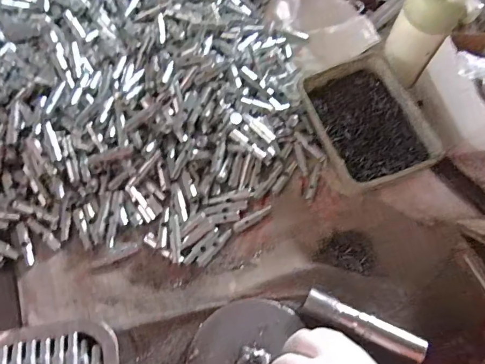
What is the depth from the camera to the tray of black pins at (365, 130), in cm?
50.0
